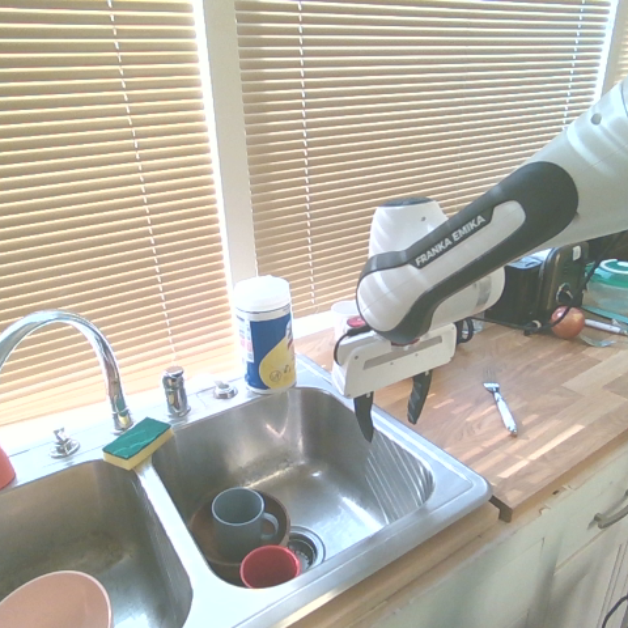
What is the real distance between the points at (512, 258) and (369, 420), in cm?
36.8
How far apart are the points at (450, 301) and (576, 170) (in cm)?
18.4
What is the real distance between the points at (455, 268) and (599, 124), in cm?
15.5
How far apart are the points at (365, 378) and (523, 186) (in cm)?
35.4
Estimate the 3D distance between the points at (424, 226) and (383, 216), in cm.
5.2
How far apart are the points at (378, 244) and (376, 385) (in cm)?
19.8
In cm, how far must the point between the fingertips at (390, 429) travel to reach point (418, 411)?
5.0
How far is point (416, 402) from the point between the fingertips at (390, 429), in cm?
5.8
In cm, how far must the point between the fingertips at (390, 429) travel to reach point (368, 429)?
5.8
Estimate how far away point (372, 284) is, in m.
0.549
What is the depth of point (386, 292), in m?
0.535
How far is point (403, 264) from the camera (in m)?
0.519
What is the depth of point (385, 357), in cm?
71.1
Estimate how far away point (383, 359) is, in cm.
71.1
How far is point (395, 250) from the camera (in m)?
0.636
